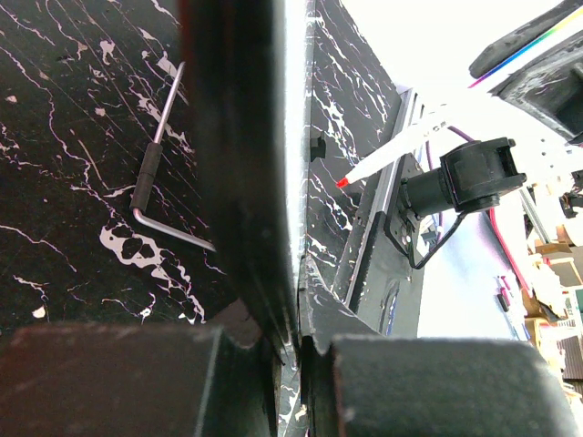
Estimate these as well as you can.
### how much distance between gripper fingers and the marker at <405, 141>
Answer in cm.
8.0 cm

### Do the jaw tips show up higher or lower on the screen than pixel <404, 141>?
lower

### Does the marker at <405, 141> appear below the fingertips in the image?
no

